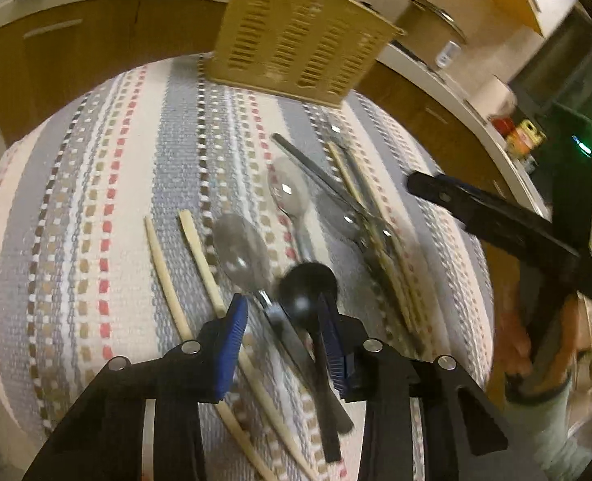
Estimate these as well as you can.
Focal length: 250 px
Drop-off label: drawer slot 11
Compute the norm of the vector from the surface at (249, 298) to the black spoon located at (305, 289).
3.5 centimeters
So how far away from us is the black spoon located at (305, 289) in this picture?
15.0 centimeters
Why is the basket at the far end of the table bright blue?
It isn't blue; it's yellow.
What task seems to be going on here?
Picking up or sorting utensils
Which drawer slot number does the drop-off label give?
The label gives drawer slot 11.
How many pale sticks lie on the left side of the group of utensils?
Two
